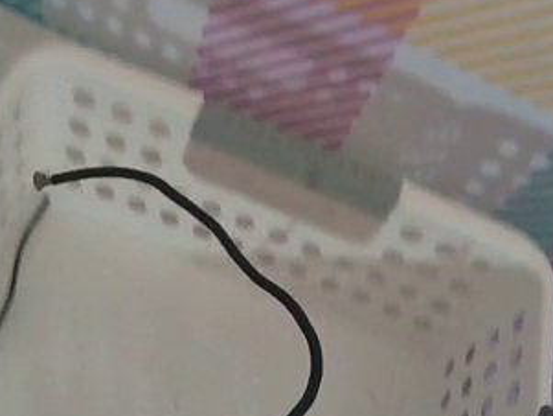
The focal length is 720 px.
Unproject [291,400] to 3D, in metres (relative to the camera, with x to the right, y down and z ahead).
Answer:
(0.006, 0.079, 0.293)

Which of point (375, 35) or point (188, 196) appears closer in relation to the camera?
point (188, 196)

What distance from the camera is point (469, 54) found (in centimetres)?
32.5

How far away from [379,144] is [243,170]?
0.402 ft

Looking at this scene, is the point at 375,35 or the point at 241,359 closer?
the point at 241,359

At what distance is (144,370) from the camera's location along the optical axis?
28.2 cm

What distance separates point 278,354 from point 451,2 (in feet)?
0.538

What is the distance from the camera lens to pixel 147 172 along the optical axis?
11.26 inches

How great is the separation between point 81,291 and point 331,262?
104 mm

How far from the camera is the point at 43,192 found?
0.300 meters

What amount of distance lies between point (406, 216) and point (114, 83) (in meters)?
0.117

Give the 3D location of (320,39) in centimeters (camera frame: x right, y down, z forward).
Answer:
(2.0, -7.8, 34.4)

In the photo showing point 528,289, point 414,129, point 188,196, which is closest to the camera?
point 528,289

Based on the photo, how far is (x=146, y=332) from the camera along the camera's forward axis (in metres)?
0.291

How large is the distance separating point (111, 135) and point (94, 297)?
0.067 m

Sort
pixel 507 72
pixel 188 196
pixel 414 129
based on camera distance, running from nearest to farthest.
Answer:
1. pixel 188 196
2. pixel 507 72
3. pixel 414 129

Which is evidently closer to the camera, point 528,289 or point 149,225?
point 528,289

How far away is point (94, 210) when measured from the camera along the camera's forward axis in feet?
1.003

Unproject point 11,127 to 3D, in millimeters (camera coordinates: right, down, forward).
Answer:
(-94, -28, 254)

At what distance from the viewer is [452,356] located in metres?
0.305

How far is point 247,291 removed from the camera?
0.315 metres

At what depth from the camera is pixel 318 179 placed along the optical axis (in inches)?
10.70

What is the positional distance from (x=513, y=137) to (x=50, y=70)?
8.38 inches
